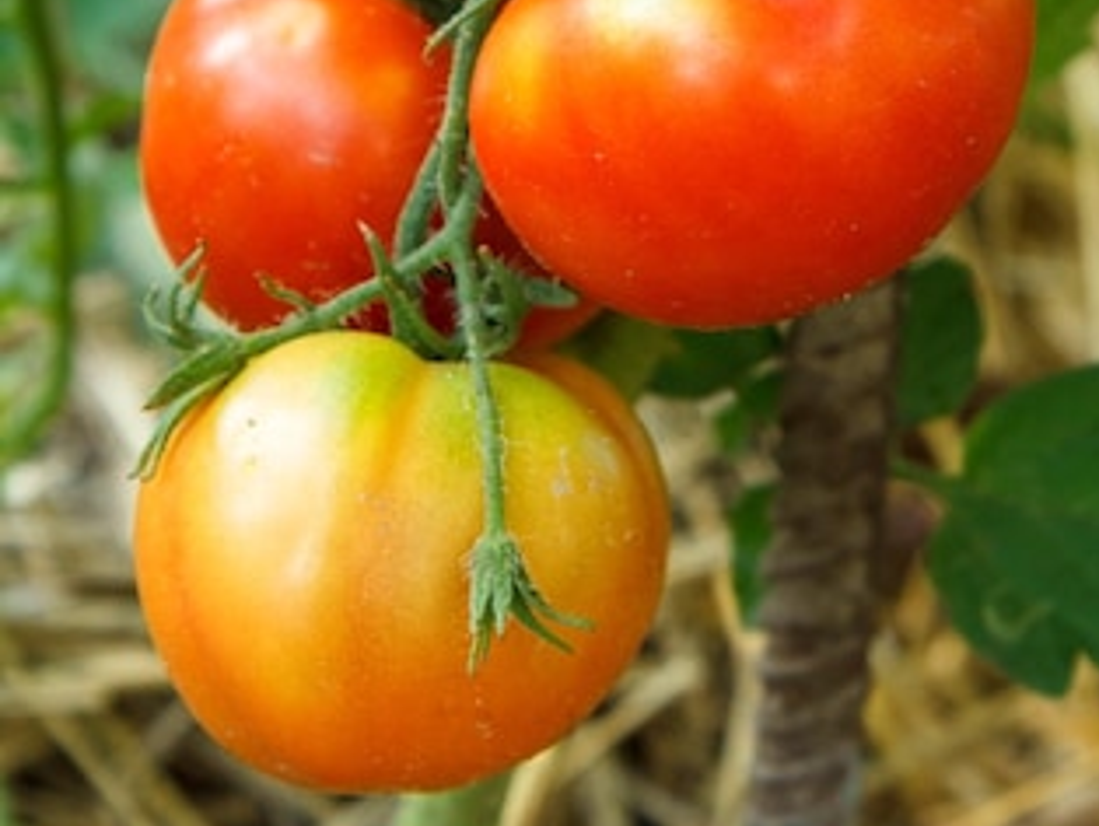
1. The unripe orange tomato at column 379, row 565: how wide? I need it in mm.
67 mm.
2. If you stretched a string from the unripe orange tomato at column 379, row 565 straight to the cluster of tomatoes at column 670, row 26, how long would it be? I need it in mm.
80 mm.
